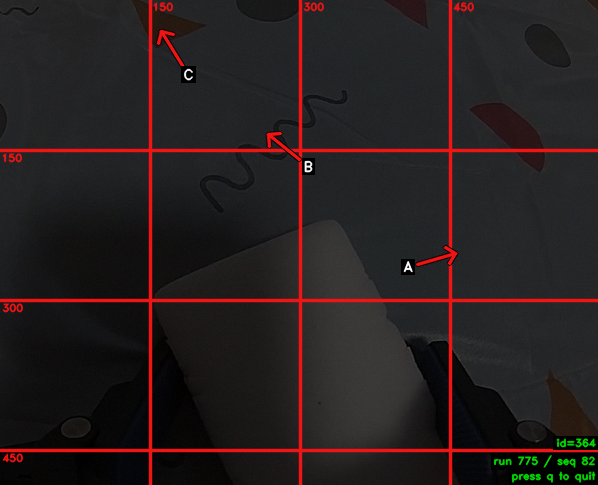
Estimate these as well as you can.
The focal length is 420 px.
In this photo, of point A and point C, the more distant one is point C.
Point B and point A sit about 3.1 in from each other.
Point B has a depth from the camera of 5.7 in.
